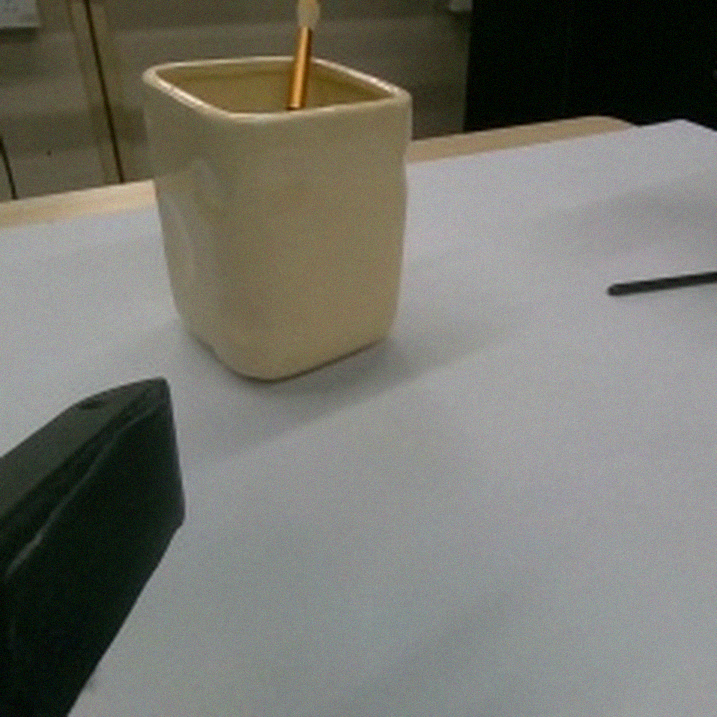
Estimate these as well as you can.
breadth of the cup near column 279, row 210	0.099 m
